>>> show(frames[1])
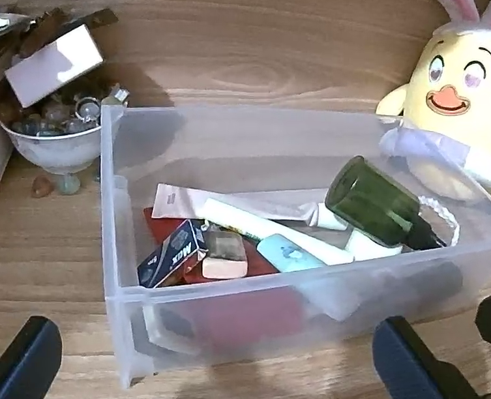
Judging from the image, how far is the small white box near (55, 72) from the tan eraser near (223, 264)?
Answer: Just about 7.5 inches.
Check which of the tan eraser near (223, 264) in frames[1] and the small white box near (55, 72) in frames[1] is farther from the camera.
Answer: That would be the small white box.
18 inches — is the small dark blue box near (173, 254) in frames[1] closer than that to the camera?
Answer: yes
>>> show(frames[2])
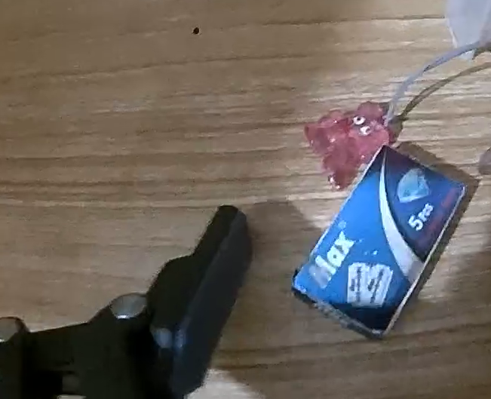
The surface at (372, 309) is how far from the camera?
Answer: Around 4.4 inches.
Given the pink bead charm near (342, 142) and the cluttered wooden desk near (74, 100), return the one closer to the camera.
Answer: Going with the pink bead charm.
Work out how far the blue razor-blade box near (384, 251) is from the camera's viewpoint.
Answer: The blue razor-blade box near (384, 251) sits about 4.6 inches away.
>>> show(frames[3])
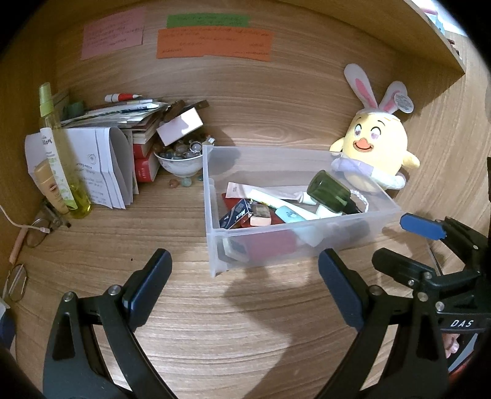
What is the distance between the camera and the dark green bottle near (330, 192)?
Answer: Depth: 9.2 inches.
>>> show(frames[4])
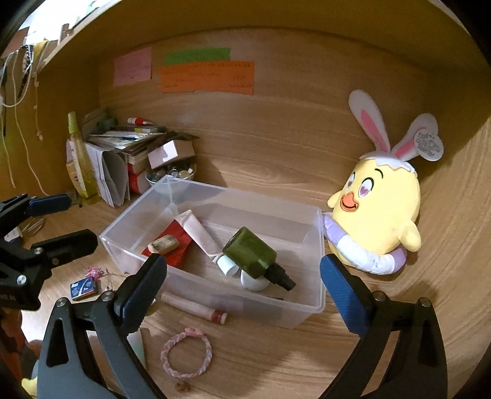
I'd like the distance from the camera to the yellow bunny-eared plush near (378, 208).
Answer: I'd say 7.6 inches.
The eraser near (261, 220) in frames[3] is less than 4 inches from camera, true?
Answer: no
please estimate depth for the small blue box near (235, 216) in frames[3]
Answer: Roughly 8.8 inches.
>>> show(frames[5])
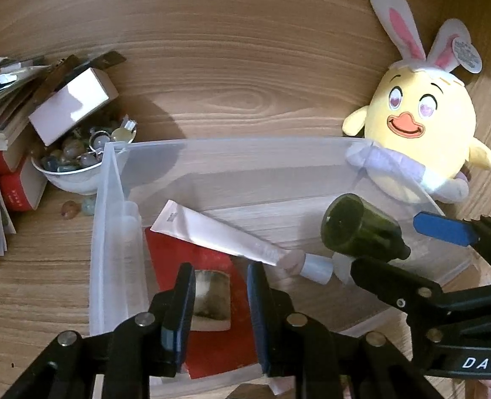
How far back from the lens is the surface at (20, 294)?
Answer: Depth: 5.5 inches.
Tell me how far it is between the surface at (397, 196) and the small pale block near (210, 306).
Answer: Roughly 8.1 inches in a straight line.
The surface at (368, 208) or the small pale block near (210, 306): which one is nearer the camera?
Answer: Closer: the small pale block near (210, 306)
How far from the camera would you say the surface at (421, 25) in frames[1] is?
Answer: I'd say 15.4 inches.
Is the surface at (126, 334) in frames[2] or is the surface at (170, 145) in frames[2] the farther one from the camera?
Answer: The farther one is the surface at (170, 145) in frames[2].
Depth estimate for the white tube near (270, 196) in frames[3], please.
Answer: 10.8 inches, roughly.
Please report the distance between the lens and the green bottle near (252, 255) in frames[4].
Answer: The depth is 8.1 inches.
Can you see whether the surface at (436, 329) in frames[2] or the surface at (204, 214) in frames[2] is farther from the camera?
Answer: It's the surface at (204, 214) in frames[2].
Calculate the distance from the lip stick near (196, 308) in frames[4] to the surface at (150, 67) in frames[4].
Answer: Best guess: 18.6 inches.
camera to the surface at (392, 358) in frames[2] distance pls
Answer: 4.5 inches from the camera.
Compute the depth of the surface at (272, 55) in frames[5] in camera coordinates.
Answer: It's roughly 10.4 inches from the lens.
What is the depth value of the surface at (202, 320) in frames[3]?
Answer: About 6.0 inches from the camera.
